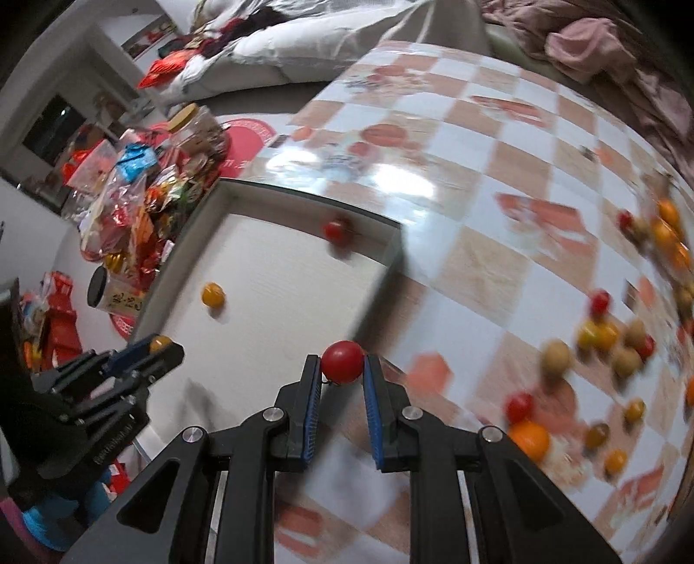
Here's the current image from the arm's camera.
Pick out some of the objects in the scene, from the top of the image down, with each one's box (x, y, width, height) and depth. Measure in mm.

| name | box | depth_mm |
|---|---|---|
| clear plastic jar | [168, 103, 61, 55] | 532 |
| brown round fruit | [201, 282, 25, 27] | 221 |
| brown round fruit | [149, 335, 23, 19] | 170 |
| brown round fruit | [540, 339, 33, 44] | 132 |
| orange tangerine | [507, 420, 43, 43] | 115 |

